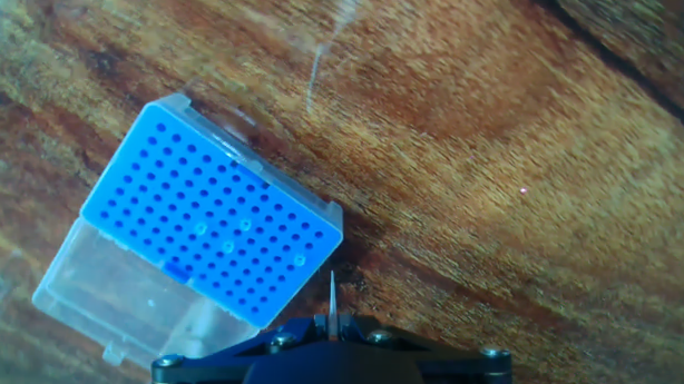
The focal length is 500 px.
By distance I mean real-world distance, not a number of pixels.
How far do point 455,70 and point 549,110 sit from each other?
0.06 metres

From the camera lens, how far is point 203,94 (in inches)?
11.11

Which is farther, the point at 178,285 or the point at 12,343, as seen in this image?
the point at 12,343

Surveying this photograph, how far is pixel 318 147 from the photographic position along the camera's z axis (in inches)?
11.44

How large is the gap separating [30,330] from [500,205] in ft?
1.07

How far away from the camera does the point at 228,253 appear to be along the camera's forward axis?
28.2 centimetres

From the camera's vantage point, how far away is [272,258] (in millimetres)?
282

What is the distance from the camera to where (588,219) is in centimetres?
29.9

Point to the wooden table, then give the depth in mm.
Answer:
(482, 157), 288 mm

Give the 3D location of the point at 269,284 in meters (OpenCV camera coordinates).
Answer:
(-0.042, 0.053, 0.288)

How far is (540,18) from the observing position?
0.26 m

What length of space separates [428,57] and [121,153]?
168mm

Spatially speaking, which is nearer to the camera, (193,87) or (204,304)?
(193,87)

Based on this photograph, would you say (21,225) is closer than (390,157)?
No

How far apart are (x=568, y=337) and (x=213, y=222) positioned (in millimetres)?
238

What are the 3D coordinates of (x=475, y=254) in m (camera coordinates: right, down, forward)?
(0.082, 0.038, 0.311)

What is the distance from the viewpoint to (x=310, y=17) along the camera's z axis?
10.37 inches

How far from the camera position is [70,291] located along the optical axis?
324 millimetres
